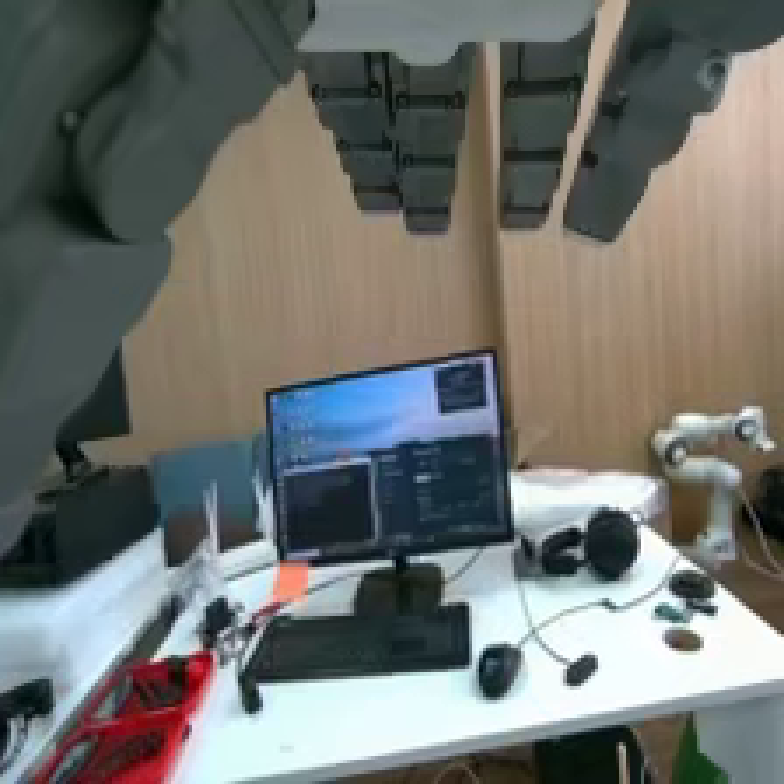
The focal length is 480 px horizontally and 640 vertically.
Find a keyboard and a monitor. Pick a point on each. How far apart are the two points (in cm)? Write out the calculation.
Keyboard: pixel (358, 642), depth ≈ 94.2 cm
Monitor: pixel (393, 470), depth ≈ 108.1 cm
Offset across the image ≈ 24.7 cm
Depth offset = 108.1 - 94.2 = 13.9 cm
Straight-line distance = √(offset across the image² + depth offset²) = √(24.7² + 13.9²) = 28.3 cm
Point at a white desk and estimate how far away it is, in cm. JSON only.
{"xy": [736, 652], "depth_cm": 78.0}
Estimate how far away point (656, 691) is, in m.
0.738
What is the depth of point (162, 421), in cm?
280.6
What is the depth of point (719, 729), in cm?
75.7
